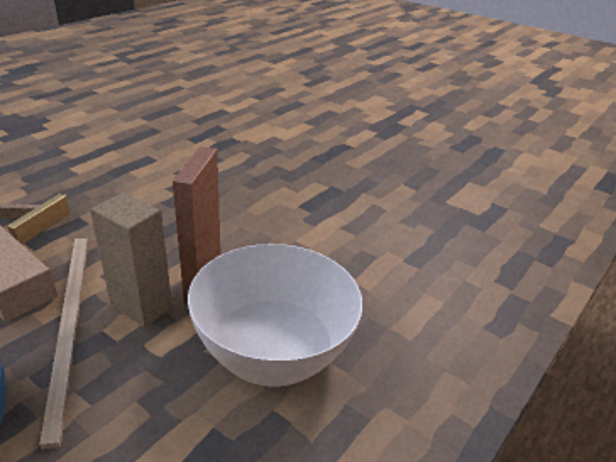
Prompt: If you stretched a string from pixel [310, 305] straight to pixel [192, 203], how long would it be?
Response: ~140 millimetres

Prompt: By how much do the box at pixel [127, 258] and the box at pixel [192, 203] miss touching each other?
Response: ~11 millimetres

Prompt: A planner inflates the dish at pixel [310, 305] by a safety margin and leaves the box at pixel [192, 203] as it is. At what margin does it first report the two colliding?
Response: ~12 millimetres

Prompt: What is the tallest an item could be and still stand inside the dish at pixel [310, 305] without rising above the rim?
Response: ~50 millimetres

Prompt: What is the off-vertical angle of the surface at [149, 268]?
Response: ~0°

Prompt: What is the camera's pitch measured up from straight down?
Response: ~56°

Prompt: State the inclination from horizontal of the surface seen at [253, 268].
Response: ~71°

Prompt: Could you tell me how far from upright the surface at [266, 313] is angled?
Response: ~90°

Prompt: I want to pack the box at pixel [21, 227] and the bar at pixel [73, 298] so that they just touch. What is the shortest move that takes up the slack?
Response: ~45 millimetres

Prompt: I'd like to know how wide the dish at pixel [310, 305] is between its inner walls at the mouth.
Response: ~133 millimetres

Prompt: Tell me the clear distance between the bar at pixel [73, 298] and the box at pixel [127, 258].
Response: ~28 millimetres

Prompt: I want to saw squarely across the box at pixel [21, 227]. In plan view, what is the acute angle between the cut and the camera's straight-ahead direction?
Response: ~66°

